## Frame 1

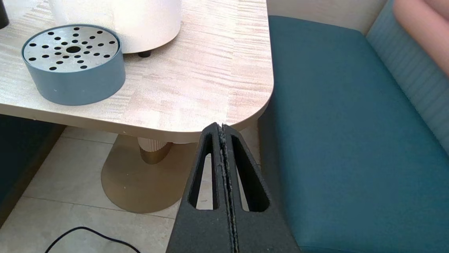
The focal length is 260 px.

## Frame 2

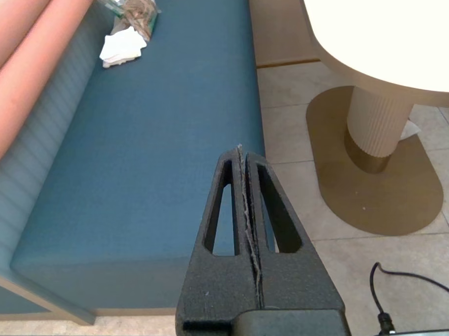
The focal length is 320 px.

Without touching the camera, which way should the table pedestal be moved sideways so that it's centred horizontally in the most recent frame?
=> Left.
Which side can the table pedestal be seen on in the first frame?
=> Left.
